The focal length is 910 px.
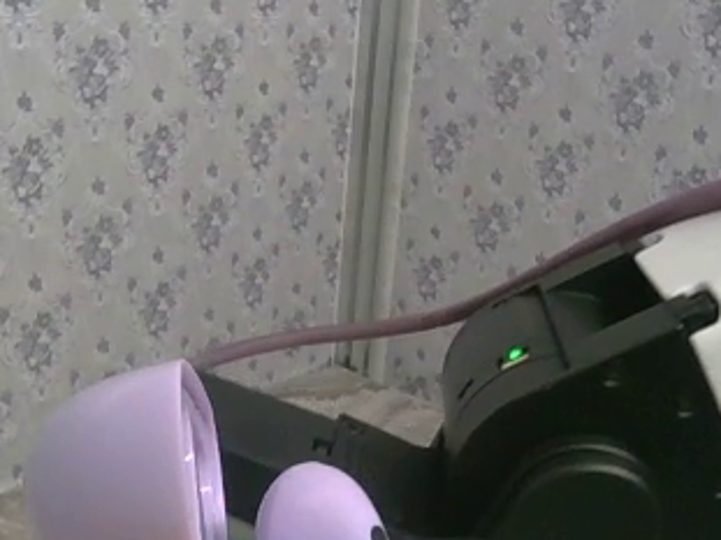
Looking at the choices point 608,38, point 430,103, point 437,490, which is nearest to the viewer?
point 437,490

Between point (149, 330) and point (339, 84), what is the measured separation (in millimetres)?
303

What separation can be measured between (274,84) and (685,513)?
0.672m

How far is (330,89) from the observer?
883 millimetres

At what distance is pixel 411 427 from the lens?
32.28 inches

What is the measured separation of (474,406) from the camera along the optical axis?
0.666 ft

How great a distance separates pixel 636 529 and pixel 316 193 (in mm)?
730

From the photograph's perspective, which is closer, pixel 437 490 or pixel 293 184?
pixel 437 490

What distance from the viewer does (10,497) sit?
64.1cm

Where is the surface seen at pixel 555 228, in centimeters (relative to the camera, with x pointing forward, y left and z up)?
(84.8, -17.5, 3.6)

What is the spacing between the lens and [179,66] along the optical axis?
2.391 feet

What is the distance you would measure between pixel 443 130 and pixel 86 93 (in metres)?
0.366

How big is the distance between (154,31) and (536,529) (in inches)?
23.26

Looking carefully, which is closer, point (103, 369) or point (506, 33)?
point (103, 369)

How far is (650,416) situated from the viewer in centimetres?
19.6

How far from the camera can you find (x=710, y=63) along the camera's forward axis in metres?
0.746

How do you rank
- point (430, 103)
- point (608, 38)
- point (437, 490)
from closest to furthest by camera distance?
point (437, 490)
point (608, 38)
point (430, 103)

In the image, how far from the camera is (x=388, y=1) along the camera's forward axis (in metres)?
0.887

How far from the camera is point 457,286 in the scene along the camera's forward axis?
0.925 metres

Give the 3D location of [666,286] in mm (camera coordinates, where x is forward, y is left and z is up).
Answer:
(199, -65, -4)

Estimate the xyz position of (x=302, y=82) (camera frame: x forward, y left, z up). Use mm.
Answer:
(850, 54, 168)

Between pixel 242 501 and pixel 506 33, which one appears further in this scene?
pixel 506 33

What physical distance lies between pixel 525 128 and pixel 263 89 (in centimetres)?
23.8
